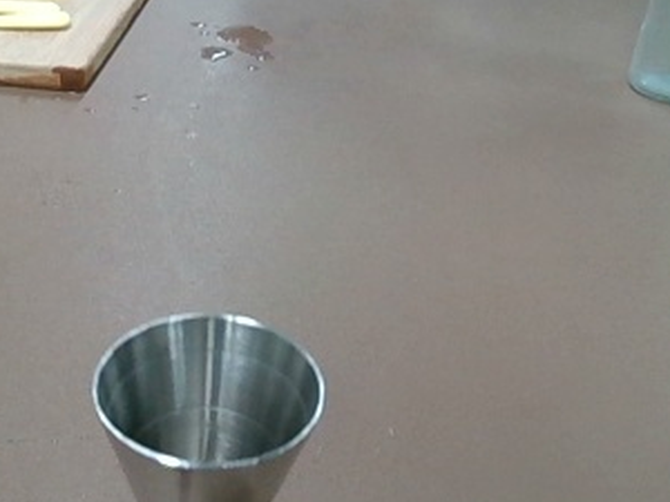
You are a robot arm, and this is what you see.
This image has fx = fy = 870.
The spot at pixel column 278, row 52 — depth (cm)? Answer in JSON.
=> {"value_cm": 68.5}
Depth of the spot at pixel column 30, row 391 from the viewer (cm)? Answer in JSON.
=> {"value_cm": 33.0}
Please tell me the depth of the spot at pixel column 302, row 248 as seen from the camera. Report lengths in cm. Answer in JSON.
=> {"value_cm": 44.2}
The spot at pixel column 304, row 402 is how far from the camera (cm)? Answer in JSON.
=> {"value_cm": 18.6}
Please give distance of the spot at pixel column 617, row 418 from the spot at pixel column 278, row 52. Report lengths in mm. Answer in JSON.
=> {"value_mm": 423}
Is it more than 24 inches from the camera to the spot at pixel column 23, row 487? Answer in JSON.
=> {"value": false}
